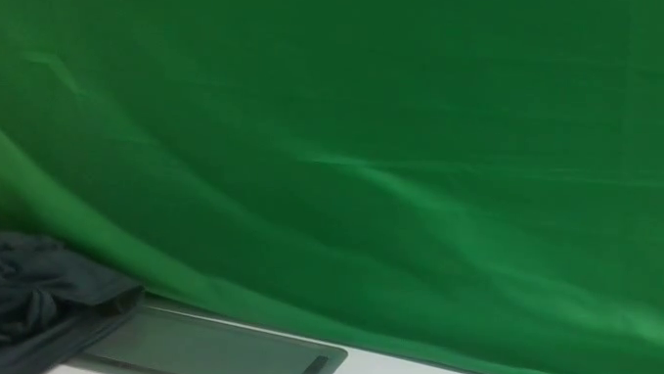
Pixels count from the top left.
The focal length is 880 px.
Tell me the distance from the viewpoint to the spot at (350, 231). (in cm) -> 73.8 cm
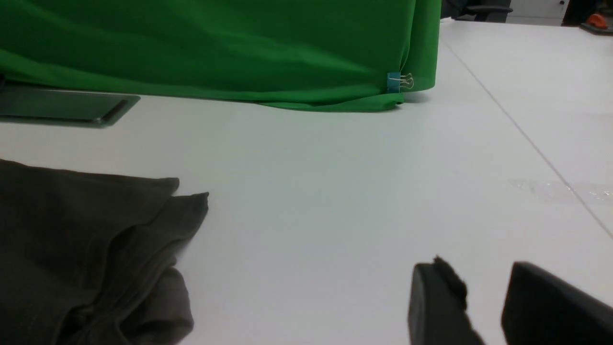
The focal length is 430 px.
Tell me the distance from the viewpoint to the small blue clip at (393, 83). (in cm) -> 63.8 cm
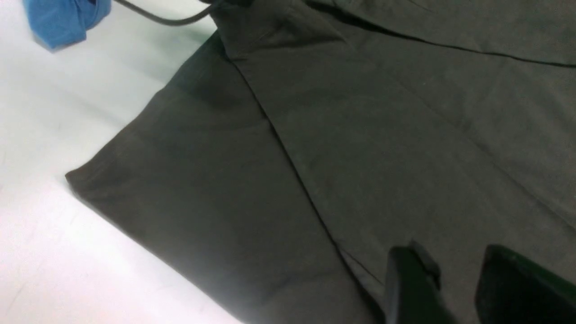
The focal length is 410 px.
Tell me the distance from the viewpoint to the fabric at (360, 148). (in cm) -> 41.7 cm
